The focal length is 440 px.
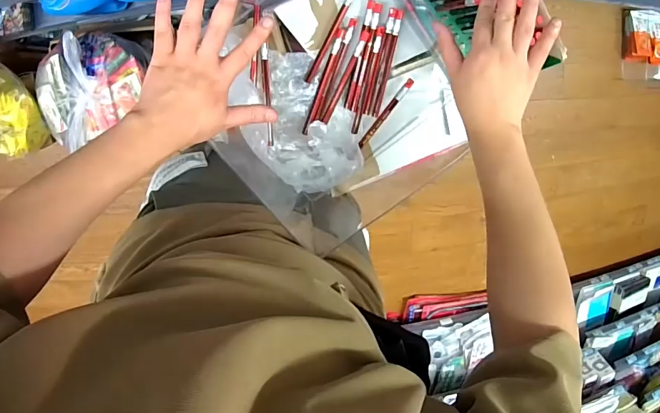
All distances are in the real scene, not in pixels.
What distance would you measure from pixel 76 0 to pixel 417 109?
748 millimetres

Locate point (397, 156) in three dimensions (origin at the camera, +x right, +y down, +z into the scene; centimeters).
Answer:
(10.2, -7.3, 65.6)

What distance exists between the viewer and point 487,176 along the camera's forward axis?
425 millimetres

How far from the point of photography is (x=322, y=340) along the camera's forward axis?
30.9cm

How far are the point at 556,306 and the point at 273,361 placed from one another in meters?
0.261

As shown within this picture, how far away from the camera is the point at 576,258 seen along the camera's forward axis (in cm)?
172.8

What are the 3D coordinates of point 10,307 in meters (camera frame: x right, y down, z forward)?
(-0.253, 0.091, 0.280)

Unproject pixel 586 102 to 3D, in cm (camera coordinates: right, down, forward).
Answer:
(100.2, -36.9, 147.1)

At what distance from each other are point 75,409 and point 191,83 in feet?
1.006

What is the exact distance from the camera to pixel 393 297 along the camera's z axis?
5.469 feet

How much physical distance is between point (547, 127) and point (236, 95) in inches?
54.73

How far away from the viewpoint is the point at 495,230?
0.418 m

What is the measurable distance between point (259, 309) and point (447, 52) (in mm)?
331

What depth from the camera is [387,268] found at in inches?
63.86

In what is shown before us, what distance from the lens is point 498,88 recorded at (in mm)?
413

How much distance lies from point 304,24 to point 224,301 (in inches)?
15.93

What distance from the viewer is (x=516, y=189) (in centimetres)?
40.7

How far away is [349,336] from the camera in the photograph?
1.065 ft
